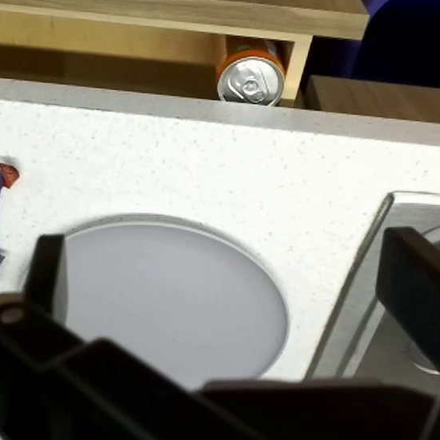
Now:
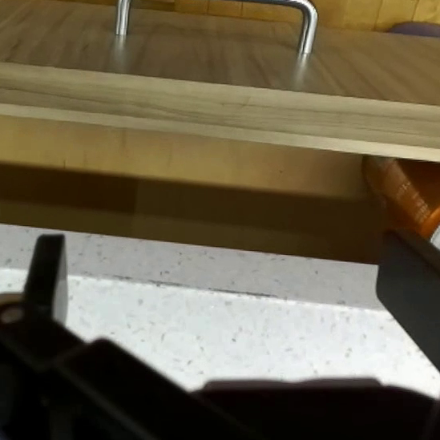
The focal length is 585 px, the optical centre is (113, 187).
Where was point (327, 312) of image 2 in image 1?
[141, 119]
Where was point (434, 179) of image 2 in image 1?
[230, 46]
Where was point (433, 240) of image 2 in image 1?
[221, 83]
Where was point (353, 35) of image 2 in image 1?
out of view
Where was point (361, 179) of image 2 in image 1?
[210, 51]
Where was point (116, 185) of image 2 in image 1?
[50, 56]
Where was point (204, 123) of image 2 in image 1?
[75, 10]
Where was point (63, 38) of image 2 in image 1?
out of view
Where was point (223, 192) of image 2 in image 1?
[122, 61]
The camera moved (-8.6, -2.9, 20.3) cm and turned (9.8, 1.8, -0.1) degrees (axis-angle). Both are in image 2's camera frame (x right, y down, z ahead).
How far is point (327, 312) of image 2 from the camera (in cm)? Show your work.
In image 1: (141, 119)
Lens distortion: small
Without the rotation = (141, 119) rotated by (-9.8, -1.8, 0.1) degrees = (122, 219)
Disparity in x = 122 - 327 = -205 px
Pixels from centre = 122 - 113 = 9 px
Depth = (focal length * move right - pixels from centre * move ahead) / disparity = (585 * (-8.6) - 9 * 20.3) / (-205) = (-5031 - 182.7) / (-205) = -5213.7 / (-205) = 25.4 cm
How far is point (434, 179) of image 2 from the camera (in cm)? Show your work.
In image 1: (230, 46)
Lens distortion: small
Without the rotation = (230, 46) rotated by (-9.8, -1.8, 0.1) degrees = (208, 149)
Disparity in x = 208 - 434 = -226 px
Pixels from centre = 208 - 113 = 95 px
Depth = (focal length * move right - pixels from centre * move ahead) / disparity = (585 * (-8.6) - 95 * 20.3) / (-226) = (-5031 - 1928.5) / (-226) = -6959.5 / (-226) = 30.8 cm
